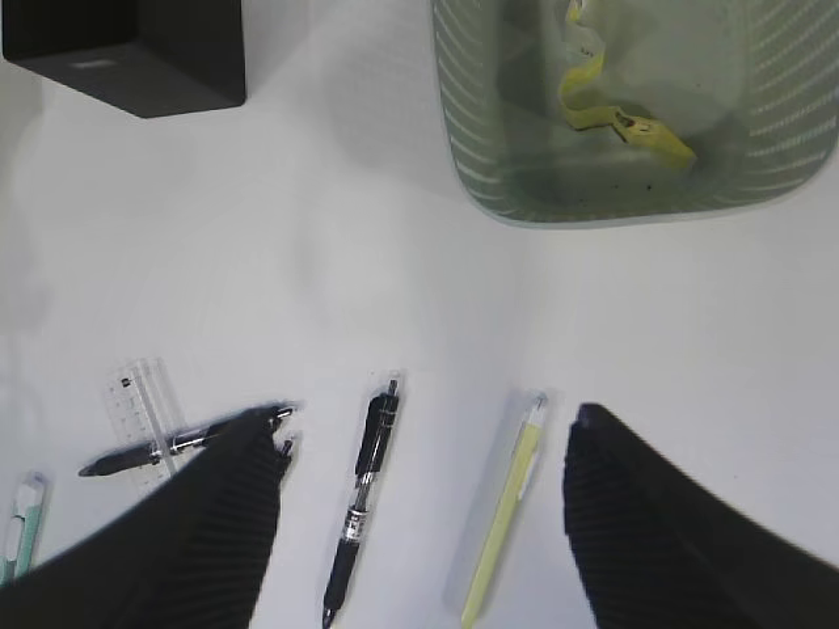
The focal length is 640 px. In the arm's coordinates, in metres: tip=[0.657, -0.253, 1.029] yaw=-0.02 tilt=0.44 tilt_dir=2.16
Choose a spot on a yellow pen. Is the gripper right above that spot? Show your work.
Yellow pen: at (526, 455)
Where the gripper would land: (519, 305)
Error right in the image: about 0.006 m
Error up in the image: about -0.076 m
Image right, in the arm's axes = (cos(yaw), sin(yaw)) = (cos(-0.02), sin(-0.02)) = (1.000, -0.020)
Image up, in the arm's axes = (-sin(yaw), cos(yaw)) = (0.020, 1.000)
Move = error right * image right + error up * image up = 0.006 * (1.000, -0.020) + (-0.076) * (0.020, 1.000) = (0.004, -0.076) m
New position = tip + move = (0.657, -0.253) + (0.004, -0.076) = (0.661, -0.329) m
Length of the move = sqrt(0.004^2 + (-0.076)^2) = 0.076 m
Lined up (within 0.02 m)? 0.076 >= 0.02, so no
